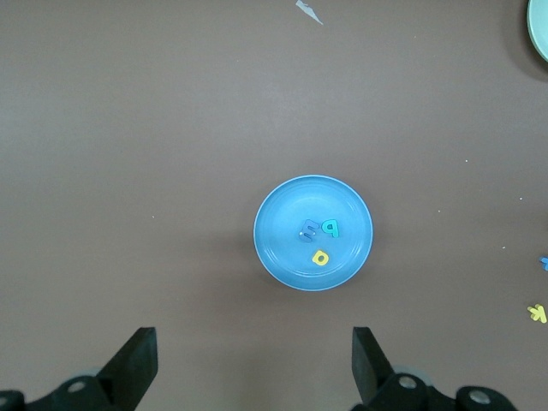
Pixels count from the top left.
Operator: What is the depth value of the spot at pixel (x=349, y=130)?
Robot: 21.6 inches
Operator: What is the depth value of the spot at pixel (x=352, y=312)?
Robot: 23.3 inches
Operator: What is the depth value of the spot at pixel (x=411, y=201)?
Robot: 22.1 inches
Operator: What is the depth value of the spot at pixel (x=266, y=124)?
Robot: 21.8 inches
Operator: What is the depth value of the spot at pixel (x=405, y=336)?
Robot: 23.4 inches
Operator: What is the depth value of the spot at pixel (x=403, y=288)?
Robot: 22.9 inches
